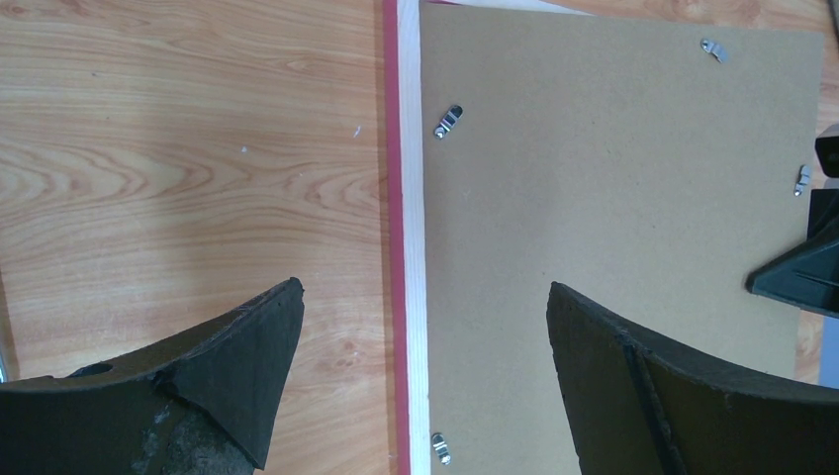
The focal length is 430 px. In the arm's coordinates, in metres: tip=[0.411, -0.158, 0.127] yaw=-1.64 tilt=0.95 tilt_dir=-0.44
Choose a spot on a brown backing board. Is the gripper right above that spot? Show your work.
Brown backing board: pixel (618, 157)
Where the gripper would land: (331, 264)
Gap right in the image ≈ 0.228 m
Gap up in the image ≈ 0.082 m
Image right, in the arm's axes = (cos(yaw), sin(yaw)) = (cos(-1.64), sin(-1.64)) = (-0.069, -0.998)
Image up, in the arm's axes = (-sin(yaw), cos(yaw)) = (0.998, -0.069)
Move = gap right · image right + gap up · image up = 0.228 · (-0.069, -0.998) + 0.082 · (0.998, -0.069) = (0.066, -0.233) m
Target = tip + move = (0.411, -0.158) + (0.066, -0.233) = (0.477, -0.391) m
Length of the move = √(0.066² + (-0.233)²) = 0.242 m
Lined up (within 0.02 m)? 0.242 ≥ 0.02, so no
